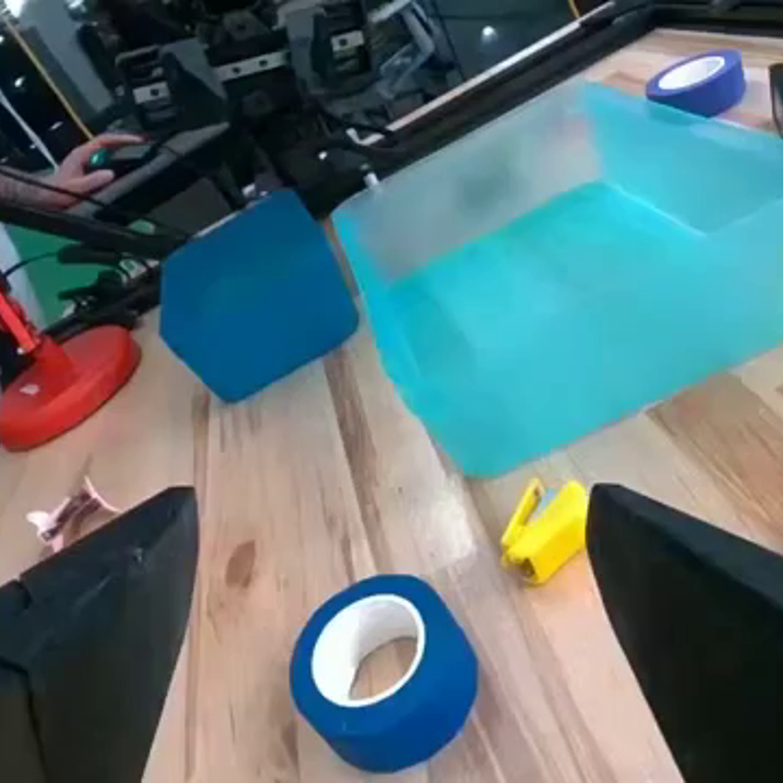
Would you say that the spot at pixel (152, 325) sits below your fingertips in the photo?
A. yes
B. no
B.
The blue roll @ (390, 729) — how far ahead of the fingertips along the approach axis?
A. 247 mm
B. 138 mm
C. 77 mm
C.
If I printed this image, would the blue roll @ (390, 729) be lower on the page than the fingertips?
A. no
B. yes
B.
